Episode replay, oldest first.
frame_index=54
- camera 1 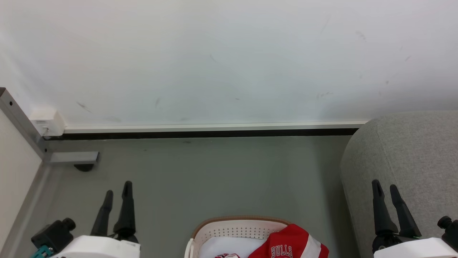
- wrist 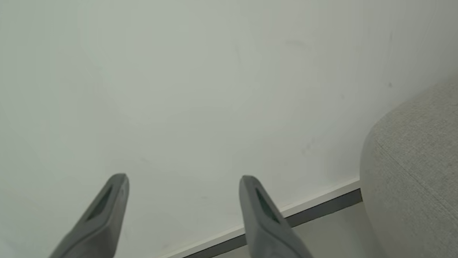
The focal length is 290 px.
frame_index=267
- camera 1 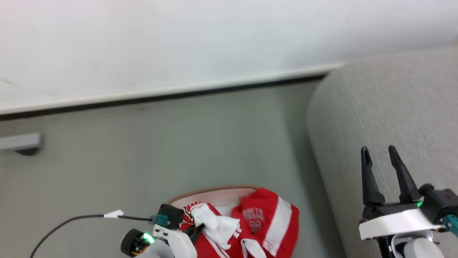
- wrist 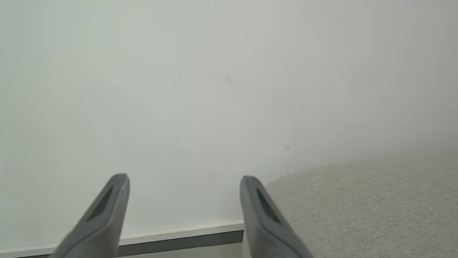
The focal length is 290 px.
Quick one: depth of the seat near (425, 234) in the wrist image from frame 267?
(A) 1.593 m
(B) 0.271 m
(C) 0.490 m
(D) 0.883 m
(B) 0.271 m
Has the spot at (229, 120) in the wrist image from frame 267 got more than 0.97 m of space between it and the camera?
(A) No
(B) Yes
(A) No
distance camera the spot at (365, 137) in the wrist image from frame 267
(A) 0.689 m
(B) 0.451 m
(A) 0.689 m
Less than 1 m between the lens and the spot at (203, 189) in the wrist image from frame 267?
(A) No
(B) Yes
(B) Yes
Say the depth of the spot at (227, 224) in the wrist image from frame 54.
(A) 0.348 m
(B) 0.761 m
(B) 0.761 m
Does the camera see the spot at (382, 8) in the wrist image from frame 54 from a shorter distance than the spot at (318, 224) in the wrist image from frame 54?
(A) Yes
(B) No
(A) Yes
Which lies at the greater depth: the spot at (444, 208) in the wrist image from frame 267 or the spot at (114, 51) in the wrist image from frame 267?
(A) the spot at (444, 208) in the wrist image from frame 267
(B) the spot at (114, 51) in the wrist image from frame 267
(B) the spot at (114, 51) in the wrist image from frame 267
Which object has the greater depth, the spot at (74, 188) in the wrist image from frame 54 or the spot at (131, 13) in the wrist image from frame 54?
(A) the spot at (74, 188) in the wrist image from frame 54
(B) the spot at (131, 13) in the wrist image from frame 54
(A) the spot at (74, 188) in the wrist image from frame 54
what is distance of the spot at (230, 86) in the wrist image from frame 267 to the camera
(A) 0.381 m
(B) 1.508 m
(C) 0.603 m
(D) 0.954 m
(C) 0.603 m
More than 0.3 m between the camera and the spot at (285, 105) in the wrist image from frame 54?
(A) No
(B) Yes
(B) Yes
